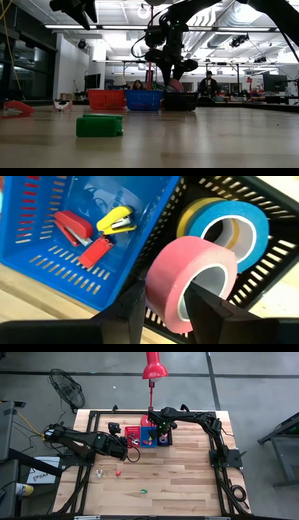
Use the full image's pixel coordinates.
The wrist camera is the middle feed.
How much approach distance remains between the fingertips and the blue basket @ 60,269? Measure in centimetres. 5.1 cm
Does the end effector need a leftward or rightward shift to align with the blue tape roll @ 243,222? Right
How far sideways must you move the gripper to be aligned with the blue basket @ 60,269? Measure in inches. Left: 4.3 in
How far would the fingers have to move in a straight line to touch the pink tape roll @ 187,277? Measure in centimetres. 3.0 cm
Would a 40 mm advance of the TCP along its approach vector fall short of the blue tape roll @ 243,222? Nope
